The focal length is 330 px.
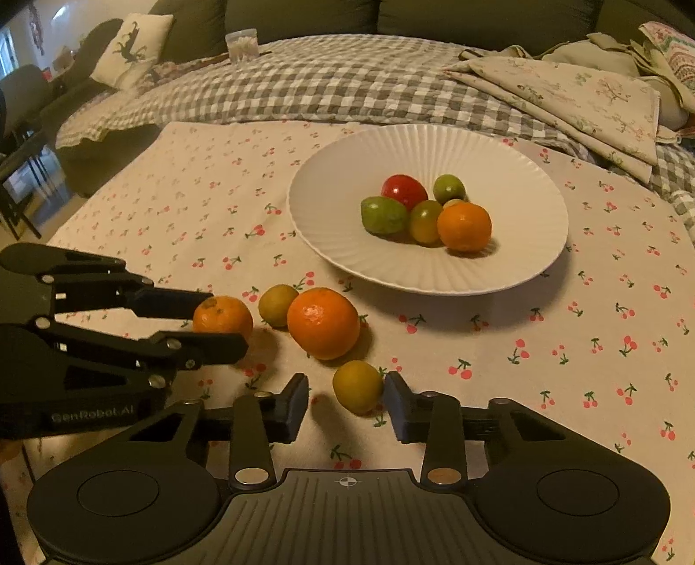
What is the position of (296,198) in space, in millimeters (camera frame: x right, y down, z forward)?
(-37, -62, 236)

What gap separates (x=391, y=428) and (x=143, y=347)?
12.8 cm

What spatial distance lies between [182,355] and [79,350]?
0.160ft

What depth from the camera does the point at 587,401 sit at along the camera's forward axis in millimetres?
147

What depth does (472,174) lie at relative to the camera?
27.0 cm

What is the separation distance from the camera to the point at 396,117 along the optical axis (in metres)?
0.365

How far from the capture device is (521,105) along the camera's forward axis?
0.318 metres

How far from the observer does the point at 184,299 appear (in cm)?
17.6

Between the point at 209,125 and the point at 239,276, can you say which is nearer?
the point at 239,276

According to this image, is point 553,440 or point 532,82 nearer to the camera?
point 553,440

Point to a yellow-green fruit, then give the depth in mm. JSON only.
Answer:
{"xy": [278, 305], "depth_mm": 198}

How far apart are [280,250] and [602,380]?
0.253 meters

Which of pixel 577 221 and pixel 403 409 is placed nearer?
pixel 403 409

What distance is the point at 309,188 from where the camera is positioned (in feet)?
0.824

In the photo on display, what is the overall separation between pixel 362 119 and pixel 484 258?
26.9 cm

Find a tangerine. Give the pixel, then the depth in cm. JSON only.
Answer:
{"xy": [222, 316], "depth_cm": 17.2}

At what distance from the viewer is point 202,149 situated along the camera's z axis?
0.428m

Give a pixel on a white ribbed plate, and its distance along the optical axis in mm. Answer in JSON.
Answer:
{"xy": [331, 217], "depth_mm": 238}

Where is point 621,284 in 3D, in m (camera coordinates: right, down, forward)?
(0.212, -0.002, 0.189)

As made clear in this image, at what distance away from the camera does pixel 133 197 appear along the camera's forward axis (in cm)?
37.1
